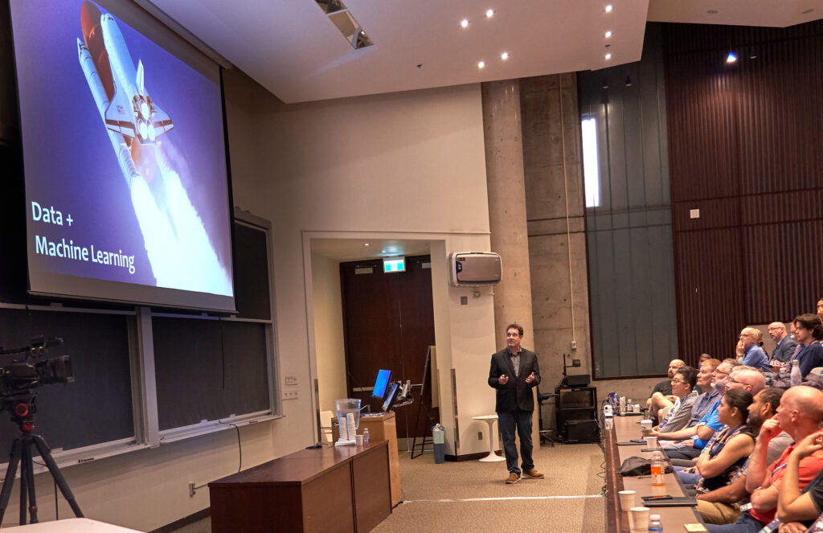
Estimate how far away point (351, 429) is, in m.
6.387
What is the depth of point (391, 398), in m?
7.885
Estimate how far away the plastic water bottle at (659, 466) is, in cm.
360.3
